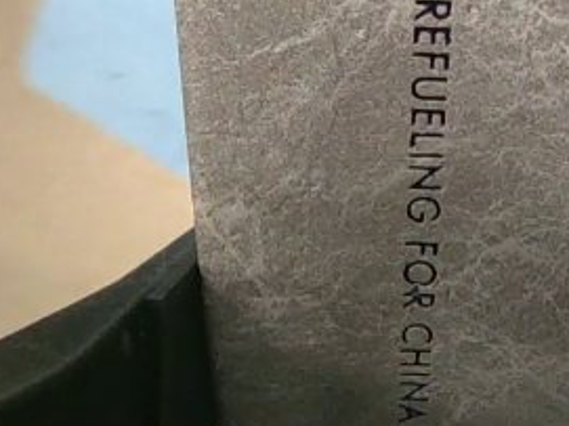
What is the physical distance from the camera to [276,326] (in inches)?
4.76

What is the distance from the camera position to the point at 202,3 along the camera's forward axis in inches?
3.94

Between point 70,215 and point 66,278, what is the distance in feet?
0.079

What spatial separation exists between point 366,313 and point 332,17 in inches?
1.67

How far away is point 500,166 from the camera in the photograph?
4.07 inches

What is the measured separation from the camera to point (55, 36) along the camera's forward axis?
28.5 centimetres

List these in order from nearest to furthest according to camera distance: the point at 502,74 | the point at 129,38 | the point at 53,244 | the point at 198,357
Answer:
the point at 502,74
the point at 198,357
the point at 129,38
the point at 53,244

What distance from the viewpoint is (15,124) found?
0.987 ft

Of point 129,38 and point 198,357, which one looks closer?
point 198,357

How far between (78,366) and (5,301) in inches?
9.93

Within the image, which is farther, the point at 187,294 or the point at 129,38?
the point at 129,38

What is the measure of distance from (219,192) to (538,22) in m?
0.047

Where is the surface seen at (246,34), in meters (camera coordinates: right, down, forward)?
(-0.004, -0.022, 0.101)

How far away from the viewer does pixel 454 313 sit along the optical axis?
0.377ft

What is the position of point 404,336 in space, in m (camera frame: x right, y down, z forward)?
(0.017, 0.018, 0.118)

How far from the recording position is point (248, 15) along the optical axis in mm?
100

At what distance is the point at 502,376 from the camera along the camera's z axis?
4.69 inches

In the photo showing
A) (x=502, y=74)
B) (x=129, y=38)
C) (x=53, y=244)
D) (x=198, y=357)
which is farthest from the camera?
(x=53, y=244)

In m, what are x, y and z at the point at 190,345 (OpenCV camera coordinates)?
(-0.012, 0.017, 0.116)

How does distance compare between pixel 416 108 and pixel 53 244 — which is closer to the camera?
pixel 416 108

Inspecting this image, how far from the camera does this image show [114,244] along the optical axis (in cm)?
30.2

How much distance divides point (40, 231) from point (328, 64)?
23.0 cm

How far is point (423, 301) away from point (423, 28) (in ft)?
0.128
